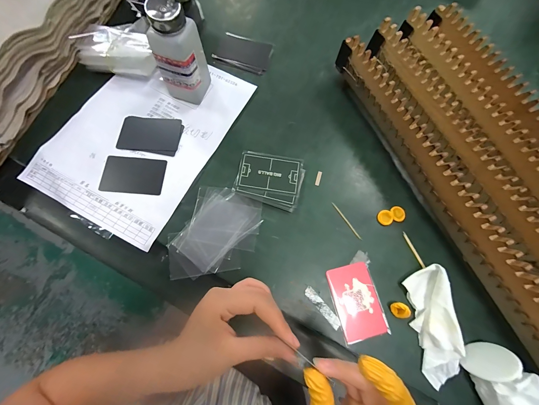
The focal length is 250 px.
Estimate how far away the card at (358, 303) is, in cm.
31.0
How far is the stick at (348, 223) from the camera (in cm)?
33.8
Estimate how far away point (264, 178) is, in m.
0.34
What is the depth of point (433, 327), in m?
0.28
